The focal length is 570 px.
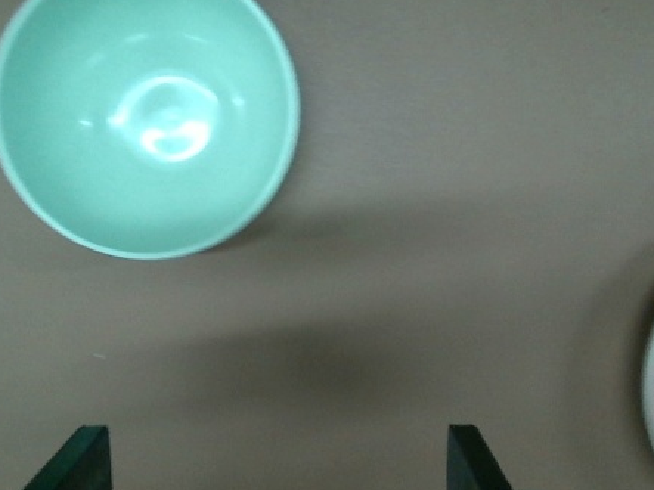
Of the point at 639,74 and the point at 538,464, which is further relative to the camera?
the point at 538,464

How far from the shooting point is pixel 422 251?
321mm

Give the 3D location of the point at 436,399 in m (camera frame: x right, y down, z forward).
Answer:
(0.062, 0.088, 0.332)

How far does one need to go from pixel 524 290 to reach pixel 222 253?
0.17 meters

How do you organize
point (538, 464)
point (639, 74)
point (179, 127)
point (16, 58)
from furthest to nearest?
point (538, 464) > point (639, 74) > point (179, 127) > point (16, 58)

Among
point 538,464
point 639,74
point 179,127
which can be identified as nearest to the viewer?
point 179,127

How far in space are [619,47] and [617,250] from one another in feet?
0.37

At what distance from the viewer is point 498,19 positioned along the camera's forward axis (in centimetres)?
30.7

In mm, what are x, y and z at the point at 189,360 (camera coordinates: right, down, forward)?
(-77, 65, 321)

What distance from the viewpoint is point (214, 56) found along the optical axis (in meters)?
0.28

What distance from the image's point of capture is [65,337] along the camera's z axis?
315mm

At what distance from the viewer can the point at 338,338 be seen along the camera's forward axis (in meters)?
0.32

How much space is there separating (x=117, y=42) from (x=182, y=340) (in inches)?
6.34

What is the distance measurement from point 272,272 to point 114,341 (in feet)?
0.32

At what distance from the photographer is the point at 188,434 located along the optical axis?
32.6 centimetres

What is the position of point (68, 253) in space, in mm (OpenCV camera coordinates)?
(-141, 4, 310)

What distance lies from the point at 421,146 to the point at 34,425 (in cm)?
26.6

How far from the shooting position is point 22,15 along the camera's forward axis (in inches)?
9.50

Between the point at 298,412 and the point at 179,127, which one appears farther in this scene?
the point at 298,412

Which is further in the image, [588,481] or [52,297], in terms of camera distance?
[588,481]

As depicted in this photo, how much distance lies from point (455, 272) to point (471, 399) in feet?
0.24

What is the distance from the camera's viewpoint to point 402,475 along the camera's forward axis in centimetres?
33.6

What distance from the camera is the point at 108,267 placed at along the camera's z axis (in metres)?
0.31
